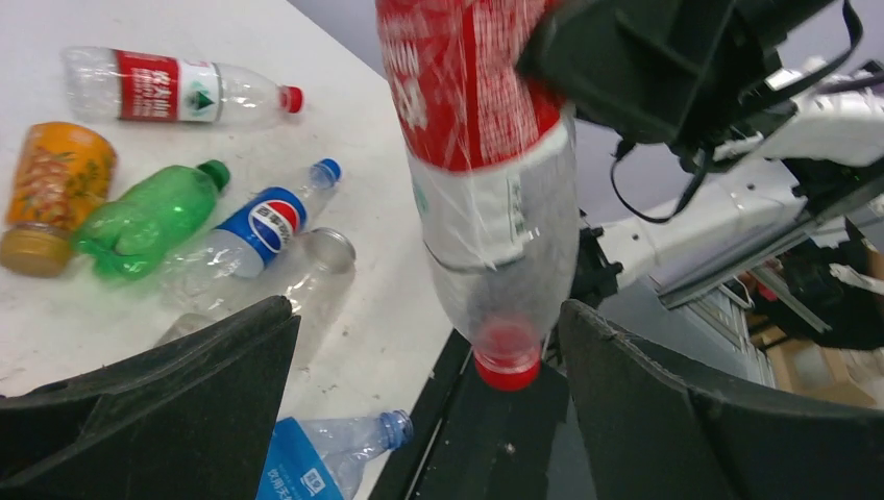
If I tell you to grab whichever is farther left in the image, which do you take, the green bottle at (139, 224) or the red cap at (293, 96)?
the green bottle
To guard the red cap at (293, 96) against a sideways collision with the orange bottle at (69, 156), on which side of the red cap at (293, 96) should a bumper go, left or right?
left
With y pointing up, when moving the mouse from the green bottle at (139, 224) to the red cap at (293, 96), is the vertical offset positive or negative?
positive
